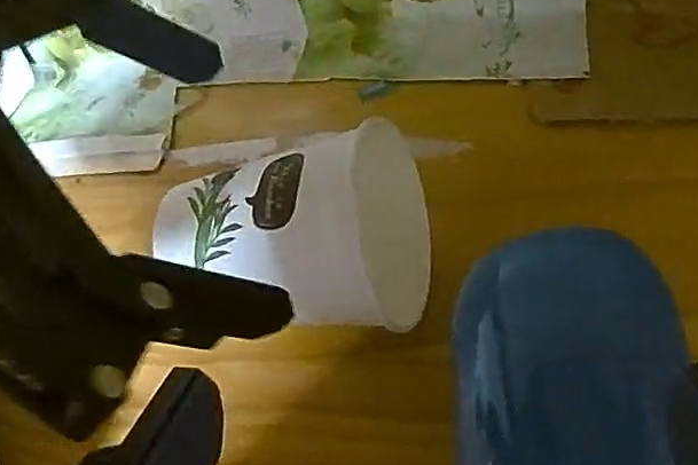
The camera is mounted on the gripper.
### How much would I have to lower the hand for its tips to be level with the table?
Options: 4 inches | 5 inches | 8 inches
4 inches

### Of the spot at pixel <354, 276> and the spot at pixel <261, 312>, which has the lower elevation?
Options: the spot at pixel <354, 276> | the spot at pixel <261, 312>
the spot at pixel <354, 276>

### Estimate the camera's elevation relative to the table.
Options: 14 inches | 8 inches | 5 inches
8 inches

